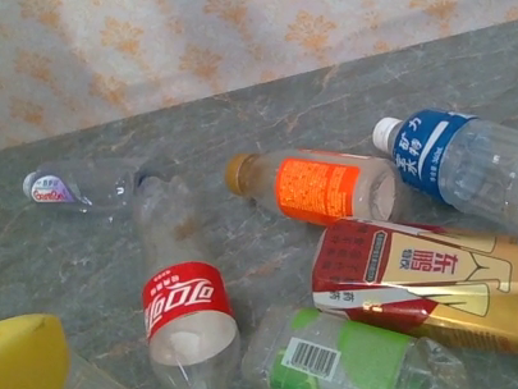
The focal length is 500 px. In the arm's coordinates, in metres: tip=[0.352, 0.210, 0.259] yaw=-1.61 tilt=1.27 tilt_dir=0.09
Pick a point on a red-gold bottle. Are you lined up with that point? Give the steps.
Red-gold bottle: pixel (435, 275)
Where the gripper would land if lowered vertically: below the picture
Gap right in the picture ≈ 0.004 m
Gap up in the picture ≈ 0.110 m
Picture right, in the arm's axes = (cos(yaw), sin(yaw)) = (cos(-1.61), sin(-1.61)) = (-0.039, -0.999)
Picture up, in the arm's axes = (-sin(yaw), cos(yaw)) = (0.999, -0.039)
Move = gap right × picture right + gap up × picture up = 0.004 × (-0.039, -0.999) + 0.110 × (0.999, -0.039) = (0.110, -0.008) m
Target = tip + move = (0.352, 0.210) + (0.110, -0.008) = (0.462, 0.202) m
Distance to move = √(0.110² + (-0.008)²) = 0.110 m
Lined up (within 0.02 m)? 0.110 ≥ 0.02, so no
